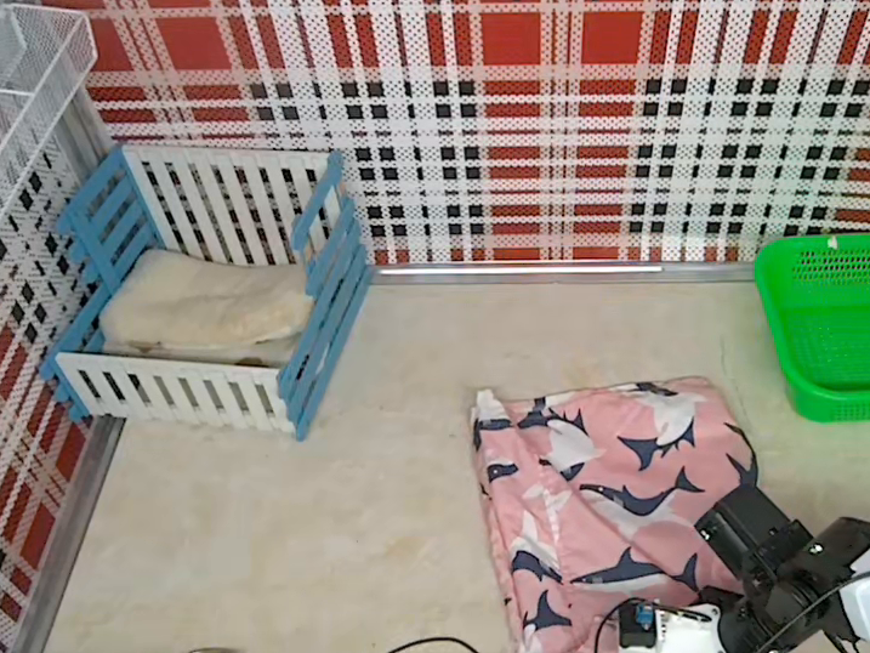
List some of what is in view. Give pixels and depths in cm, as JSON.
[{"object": "beige folded towel", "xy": [164, 300], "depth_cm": 114.0}, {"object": "blue and white slatted crate", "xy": [209, 280], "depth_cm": 117.5}]
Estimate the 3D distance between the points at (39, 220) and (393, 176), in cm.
42.4
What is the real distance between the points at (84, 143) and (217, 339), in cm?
28.0
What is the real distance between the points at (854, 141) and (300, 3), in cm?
69.6
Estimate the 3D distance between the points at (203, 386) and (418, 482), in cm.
26.8
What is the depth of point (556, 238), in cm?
127.3
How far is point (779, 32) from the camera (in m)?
1.014
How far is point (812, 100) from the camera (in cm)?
108.8
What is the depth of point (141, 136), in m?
1.123
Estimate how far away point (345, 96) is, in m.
1.077
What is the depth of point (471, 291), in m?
1.251
